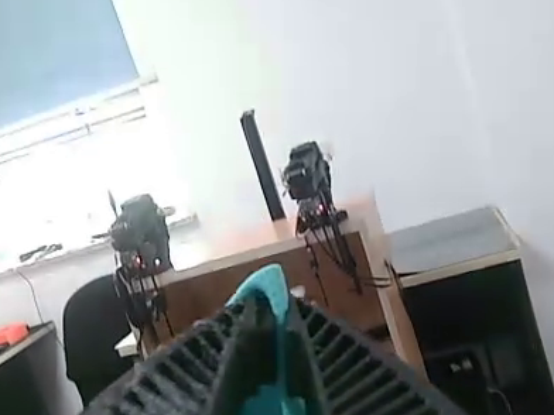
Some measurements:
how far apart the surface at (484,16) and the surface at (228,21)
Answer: 0.566 metres.
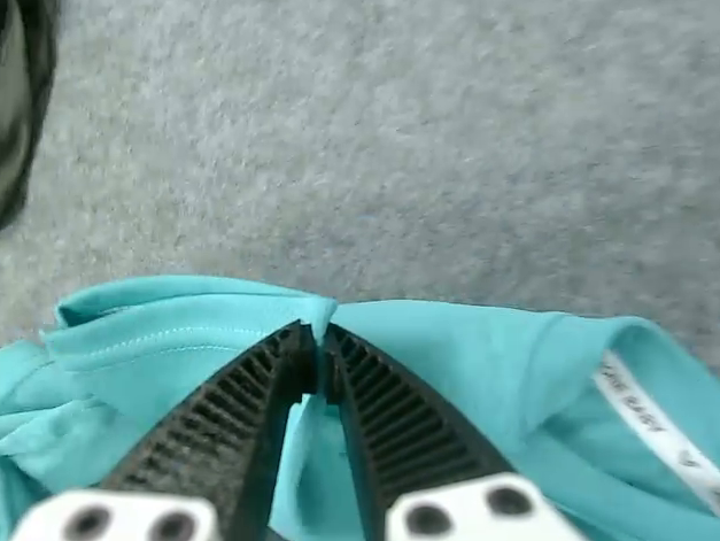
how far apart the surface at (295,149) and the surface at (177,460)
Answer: 0.149 metres.
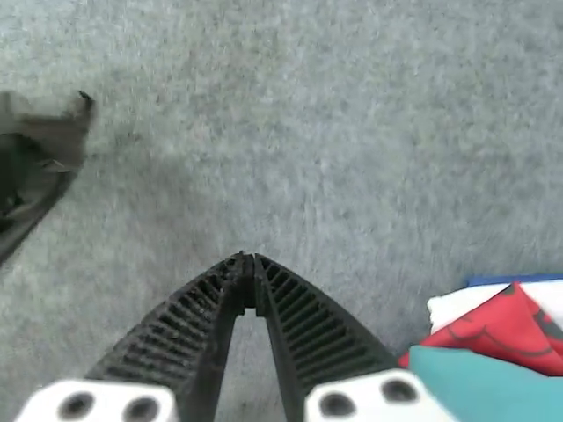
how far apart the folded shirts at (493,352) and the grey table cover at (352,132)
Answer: 0.175 metres.
